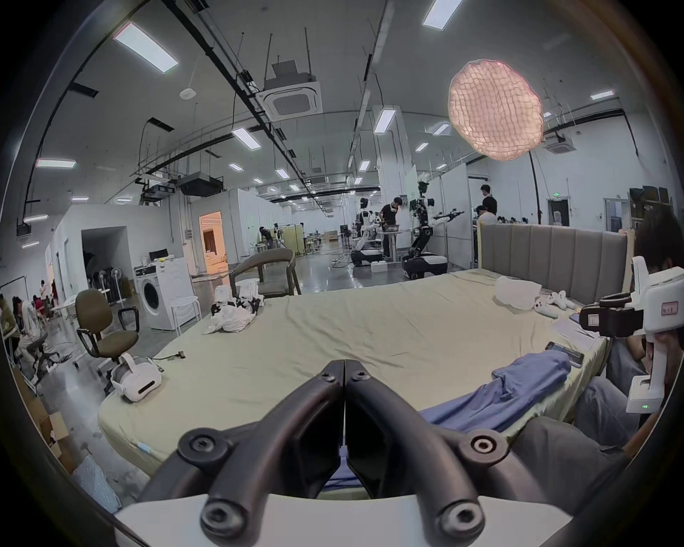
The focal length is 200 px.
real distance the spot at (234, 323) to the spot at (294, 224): 7.37 metres
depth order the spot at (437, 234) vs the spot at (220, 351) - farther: The spot at (437, 234)
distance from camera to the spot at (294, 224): 7.74 metres
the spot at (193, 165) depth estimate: 5.47 metres
